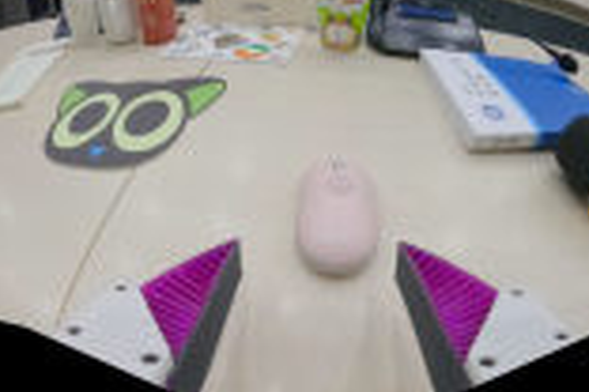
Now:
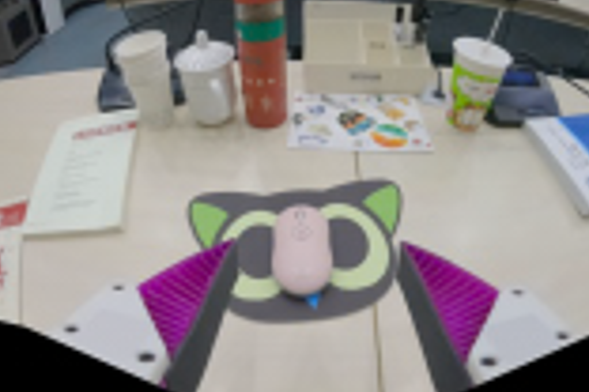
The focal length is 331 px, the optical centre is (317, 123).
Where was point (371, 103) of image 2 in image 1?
[257, 30]
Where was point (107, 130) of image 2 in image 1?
[49, 49]
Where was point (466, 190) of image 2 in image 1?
[300, 95]
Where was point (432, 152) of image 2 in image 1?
[286, 65]
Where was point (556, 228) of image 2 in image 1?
[413, 151]
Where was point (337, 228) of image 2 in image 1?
[149, 106]
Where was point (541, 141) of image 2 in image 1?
[433, 68]
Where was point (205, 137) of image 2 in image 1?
[107, 51]
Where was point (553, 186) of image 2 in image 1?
[432, 112]
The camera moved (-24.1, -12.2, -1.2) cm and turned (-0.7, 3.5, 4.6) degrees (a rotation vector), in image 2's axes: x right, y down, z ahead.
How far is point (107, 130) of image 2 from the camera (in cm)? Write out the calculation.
Same point in image 1: (49, 49)
Lens distortion: too large to triangulate
Depth ≈ 46.6 cm
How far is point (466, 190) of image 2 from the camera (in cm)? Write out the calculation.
Same point in image 1: (300, 95)
Lens distortion: too large to triangulate
Depth ≈ 39.7 cm
